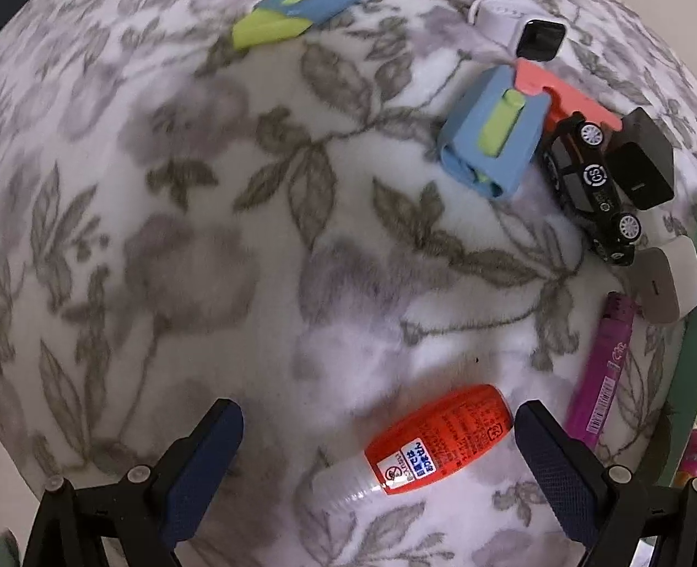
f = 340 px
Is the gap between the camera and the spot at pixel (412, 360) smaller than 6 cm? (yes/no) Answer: no
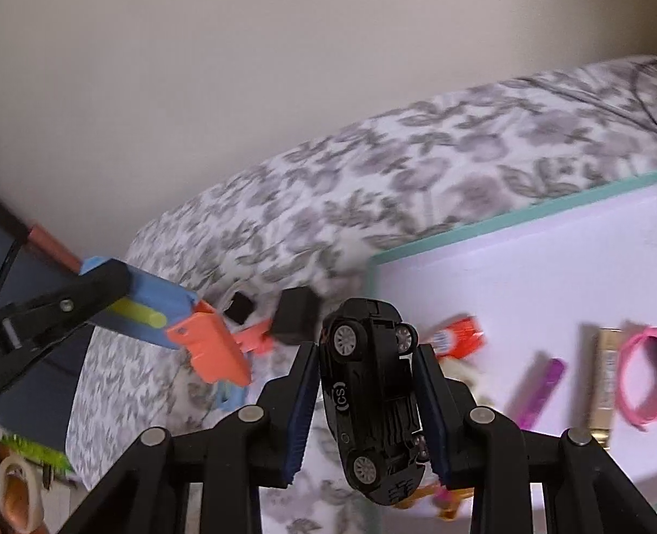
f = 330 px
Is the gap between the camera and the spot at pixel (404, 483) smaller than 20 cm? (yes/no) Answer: yes
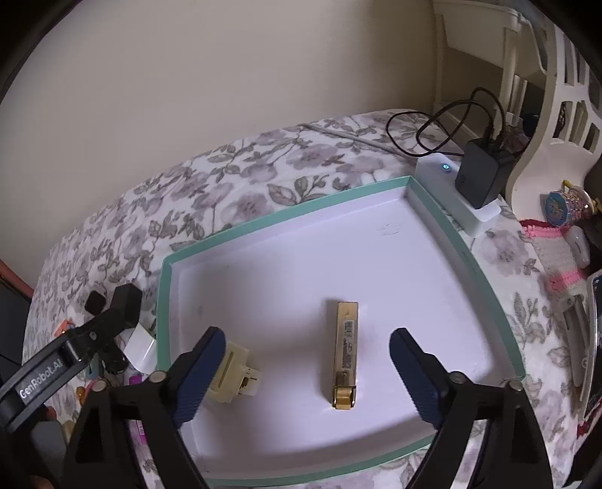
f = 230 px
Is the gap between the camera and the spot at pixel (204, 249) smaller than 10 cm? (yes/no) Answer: no
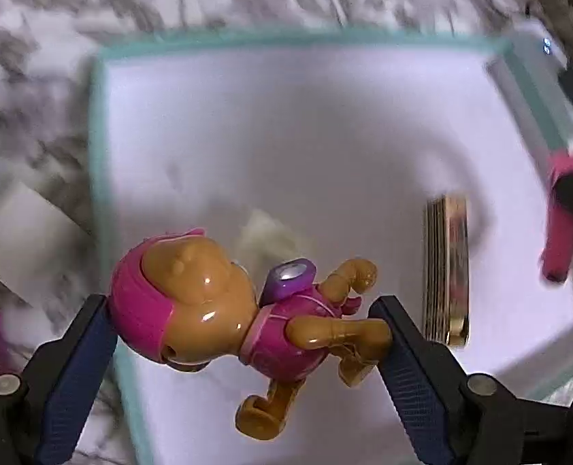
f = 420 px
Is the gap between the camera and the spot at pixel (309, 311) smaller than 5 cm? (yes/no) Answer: no
